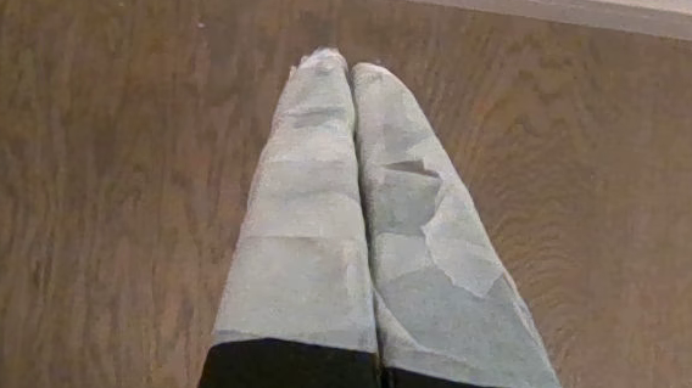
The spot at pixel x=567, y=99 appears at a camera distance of 625 mm.
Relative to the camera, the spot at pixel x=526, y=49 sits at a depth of 625 mm.
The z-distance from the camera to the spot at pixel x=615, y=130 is 628 mm.
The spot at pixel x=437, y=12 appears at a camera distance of 620 mm.
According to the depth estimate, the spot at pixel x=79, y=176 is 580 mm from the camera.
